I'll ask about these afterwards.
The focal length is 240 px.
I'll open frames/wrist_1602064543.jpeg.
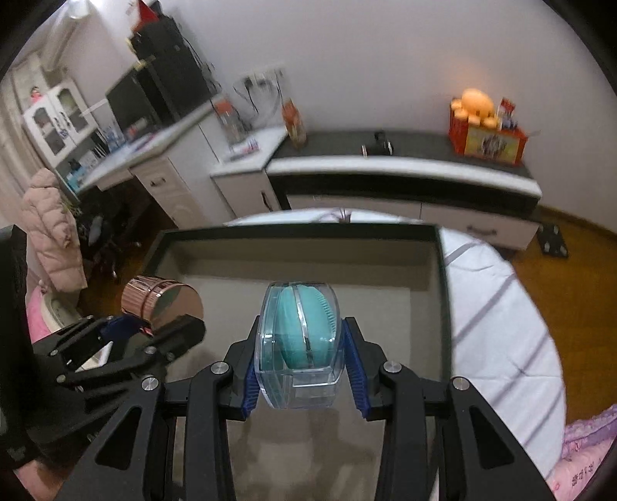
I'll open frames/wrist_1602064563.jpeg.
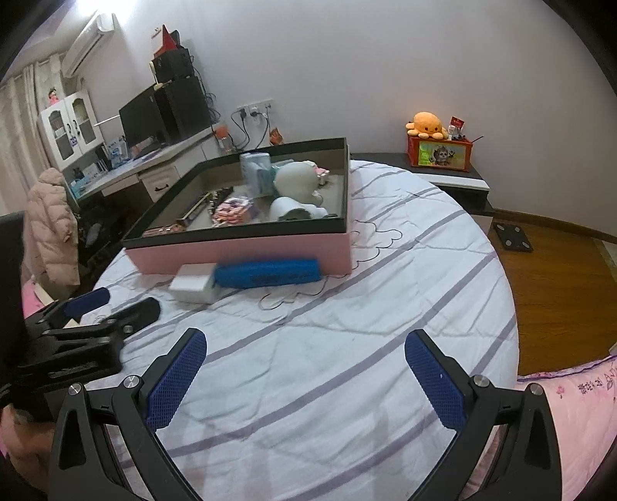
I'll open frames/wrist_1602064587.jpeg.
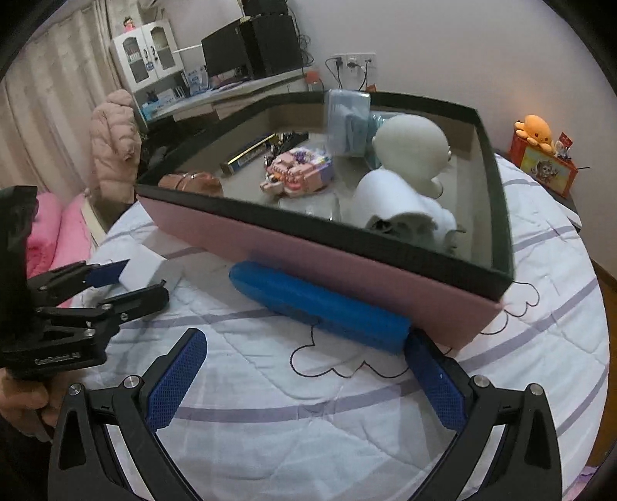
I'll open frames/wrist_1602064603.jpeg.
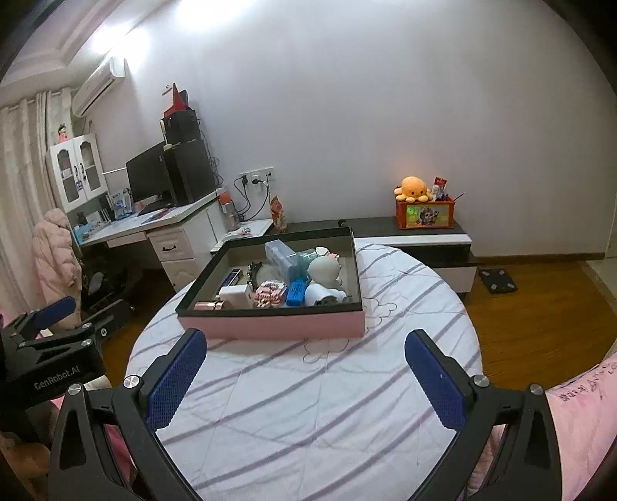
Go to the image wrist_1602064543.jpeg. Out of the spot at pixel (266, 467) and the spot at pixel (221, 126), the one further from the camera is the spot at pixel (221, 126).
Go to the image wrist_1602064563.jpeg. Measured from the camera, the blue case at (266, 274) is 8.3 inches away.
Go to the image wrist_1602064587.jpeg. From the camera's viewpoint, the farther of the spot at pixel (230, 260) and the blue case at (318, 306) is the spot at pixel (230, 260).
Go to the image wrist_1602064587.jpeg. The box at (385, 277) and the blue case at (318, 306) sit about 1.5 inches from each other.
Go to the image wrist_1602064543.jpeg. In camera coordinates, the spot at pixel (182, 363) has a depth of 7.8 inches.
